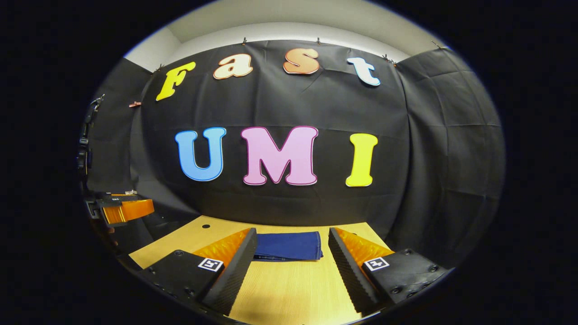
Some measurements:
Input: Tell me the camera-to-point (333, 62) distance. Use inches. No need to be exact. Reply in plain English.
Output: Point (333, 62) sits about 25 in away.
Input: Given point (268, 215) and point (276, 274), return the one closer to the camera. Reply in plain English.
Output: Point (276, 274) is closer to the camera.
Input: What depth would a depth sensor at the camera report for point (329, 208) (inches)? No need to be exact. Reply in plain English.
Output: 29 in from the camera.
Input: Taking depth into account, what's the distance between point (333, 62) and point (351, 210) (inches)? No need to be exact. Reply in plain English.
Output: Approximately 39 in.
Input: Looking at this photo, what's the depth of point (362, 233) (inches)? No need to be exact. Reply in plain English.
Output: Approximately 26 in.
